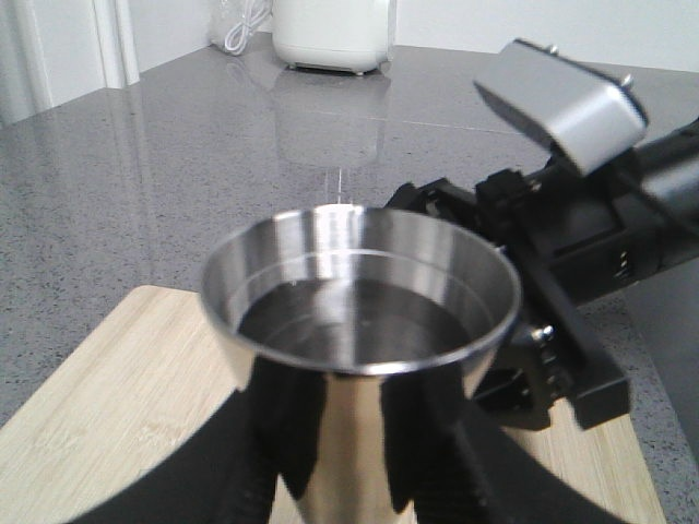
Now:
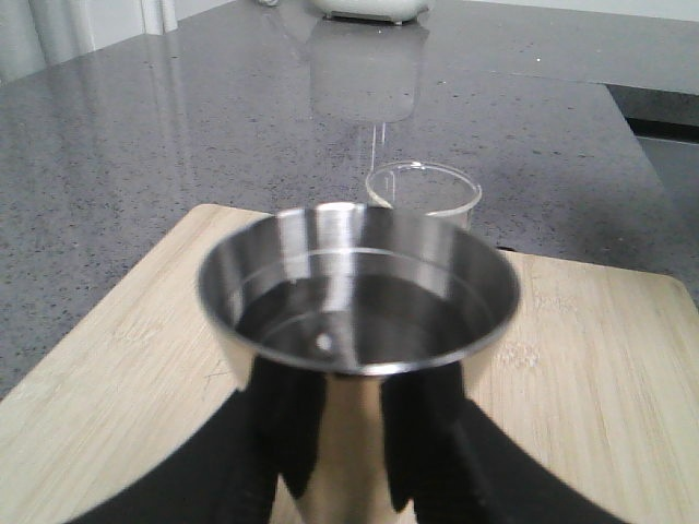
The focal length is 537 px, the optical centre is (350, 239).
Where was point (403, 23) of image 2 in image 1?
[365, 74]
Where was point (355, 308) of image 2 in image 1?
moved
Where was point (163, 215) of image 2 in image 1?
[104, 295]
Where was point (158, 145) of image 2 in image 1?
[107, 214]
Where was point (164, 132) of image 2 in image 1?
[114, 199]
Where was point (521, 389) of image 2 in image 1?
hidden
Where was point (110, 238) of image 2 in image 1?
[47, 323]
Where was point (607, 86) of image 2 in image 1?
hidden
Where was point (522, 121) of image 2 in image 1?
[472, 180]
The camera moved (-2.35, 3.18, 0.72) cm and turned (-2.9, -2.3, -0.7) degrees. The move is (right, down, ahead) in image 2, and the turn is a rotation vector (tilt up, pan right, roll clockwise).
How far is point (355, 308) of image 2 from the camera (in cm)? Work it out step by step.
Same point in image 1: it moved, so can't triangulate
Depth ≈ 10.3 cm
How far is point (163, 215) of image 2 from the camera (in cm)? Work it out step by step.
Same point in image 1: (104, 295)
Lens distortion: small
Corrected for the turn = (104, 295) rotated by (2.9, 2.3, 0.7) degrees = (130, 264)
Shift in y = 264 − 215 = 49 px
Pixels from centre = 264 − 239 = 25 px
Depth = (focal length × move down − pixels from centre × move ahead) ÷ shift = (537 × 3.18 − 25 × 0.72) ÷ 49 = (1707.66 − 18) ÷ 49 = 1689.66 ÷ 49 = 34.5 cm
